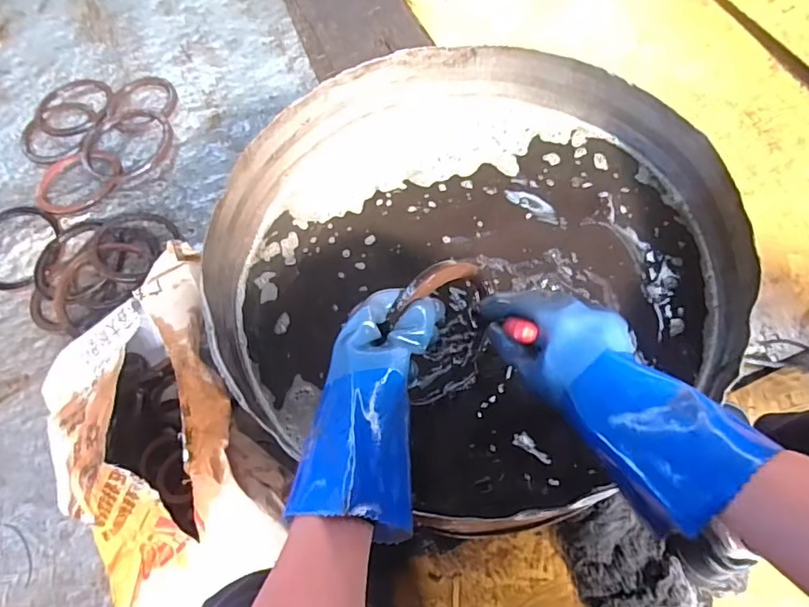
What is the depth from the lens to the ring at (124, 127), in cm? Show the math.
Opposite edges: (83, 145), (172, 144)
Physical span parallel to the image plane ≈ 18.6 cm
Span in pixels = √((172 − 83)² + (145 − 144)²) = 89 px
Focal length ≈ 520 px
Depth = focal length × physical span / span in pixels = 520 × 18.6 / 89 = 108.7 cm
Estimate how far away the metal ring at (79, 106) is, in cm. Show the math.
Opposite edges: (38, 126), (112, 91)
Physical span parallel to the image plane ≈ 18.1 cm
Span in pixels = √((112 − 38)² + (126 − 91)²) = 82 px
Depth = focal length × physical span / span in pixels = 520 × 18.1 / 82 = 114.8 cm
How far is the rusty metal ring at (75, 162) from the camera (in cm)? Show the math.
Opposite edges: (35, 202), (121, 164)
Physical span parallel to the image plane ≈ 19.0 cm
Span in pixels = √((121 − 35)² + (202 − 164)²) = 94 px
Depth = focal length × physical span / span in pixels = 520 × 19.0 / 94 = 105.1 cm
